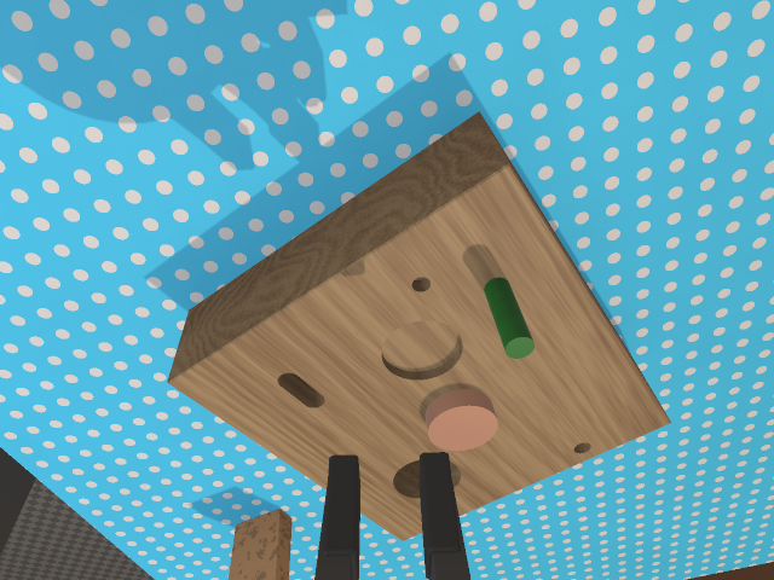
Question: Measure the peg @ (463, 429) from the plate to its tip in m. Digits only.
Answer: 0.008

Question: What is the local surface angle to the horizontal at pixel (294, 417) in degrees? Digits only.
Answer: 0

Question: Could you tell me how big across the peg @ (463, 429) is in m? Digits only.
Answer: 0.025

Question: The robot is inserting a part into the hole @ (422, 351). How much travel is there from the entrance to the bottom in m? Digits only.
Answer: 0.004

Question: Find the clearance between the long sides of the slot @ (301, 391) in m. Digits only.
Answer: 0.008

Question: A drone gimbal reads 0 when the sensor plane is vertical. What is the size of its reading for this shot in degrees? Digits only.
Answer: 52

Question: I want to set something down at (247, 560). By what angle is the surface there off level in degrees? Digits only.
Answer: 90

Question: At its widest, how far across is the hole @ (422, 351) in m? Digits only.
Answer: 0.027

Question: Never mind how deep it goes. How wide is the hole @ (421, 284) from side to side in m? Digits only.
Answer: 0.006

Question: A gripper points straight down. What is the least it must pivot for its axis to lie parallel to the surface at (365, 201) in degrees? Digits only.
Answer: 0

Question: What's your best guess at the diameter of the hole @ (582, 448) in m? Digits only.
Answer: 0.007

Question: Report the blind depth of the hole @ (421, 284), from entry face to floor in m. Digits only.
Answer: 0.006

